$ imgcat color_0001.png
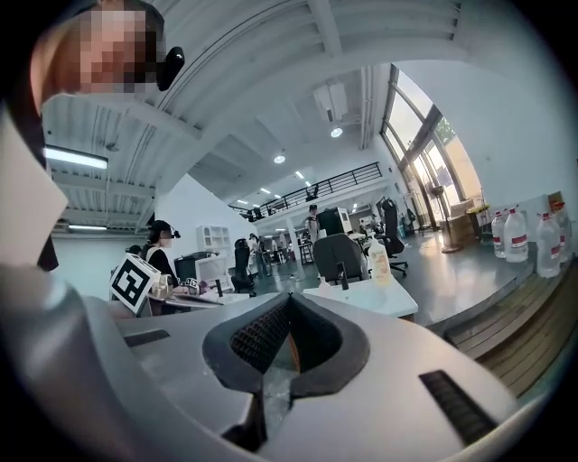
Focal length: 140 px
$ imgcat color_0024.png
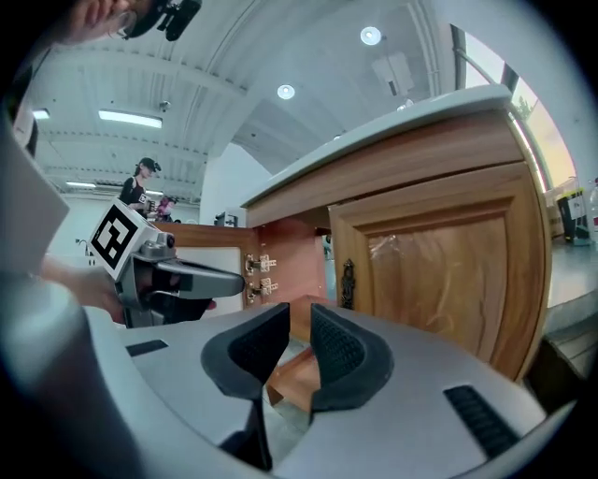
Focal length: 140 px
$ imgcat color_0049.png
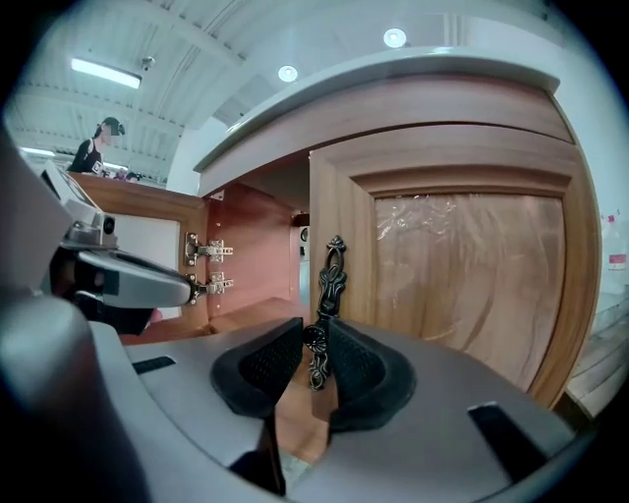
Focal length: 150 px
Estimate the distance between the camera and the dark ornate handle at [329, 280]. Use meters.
0.11 metres

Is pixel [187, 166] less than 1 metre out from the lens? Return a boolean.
false

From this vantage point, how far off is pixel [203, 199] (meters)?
0.25 metres

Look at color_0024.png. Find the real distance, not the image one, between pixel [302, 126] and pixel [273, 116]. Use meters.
1.42 metres

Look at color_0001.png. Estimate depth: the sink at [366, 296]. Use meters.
0.63 metres

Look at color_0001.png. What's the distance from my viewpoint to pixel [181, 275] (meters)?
2.04 metres

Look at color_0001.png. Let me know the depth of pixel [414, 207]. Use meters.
3.90 metres

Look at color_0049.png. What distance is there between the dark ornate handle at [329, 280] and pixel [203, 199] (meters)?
0.29 metres

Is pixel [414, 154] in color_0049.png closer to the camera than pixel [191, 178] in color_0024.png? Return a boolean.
true

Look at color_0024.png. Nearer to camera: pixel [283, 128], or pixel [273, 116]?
pixel [273, 116]

